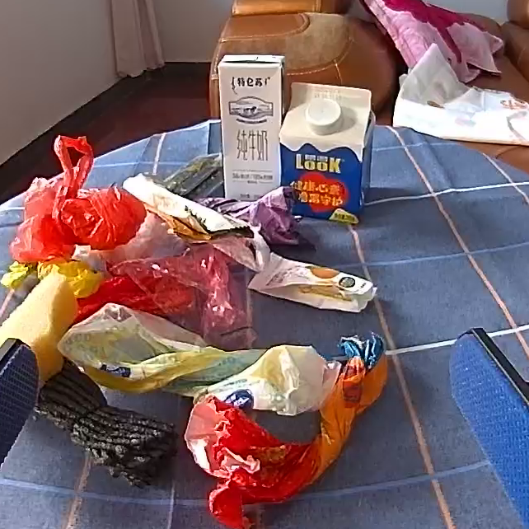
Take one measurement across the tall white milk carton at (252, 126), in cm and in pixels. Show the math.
Actual size ≈ 5.1 cm
Edge pixels: (222, 128), (280, 126)
Size in the image = √((280 − 222)² + (128 − 126)²) = 58 px
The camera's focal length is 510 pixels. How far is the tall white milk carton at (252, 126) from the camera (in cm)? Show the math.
Depth = focal length × actual size ÷ size in the image = 510 × 5.1 ÷ 58 = 44.8 cm
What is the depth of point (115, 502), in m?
0.215
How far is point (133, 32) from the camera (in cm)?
251.2
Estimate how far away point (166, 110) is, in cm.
256.1
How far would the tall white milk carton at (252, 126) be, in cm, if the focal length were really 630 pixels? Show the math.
Depth = focal length × actual size ÷ size in the image = 630 × 5.1 ÷ 58 = 55.4 cm
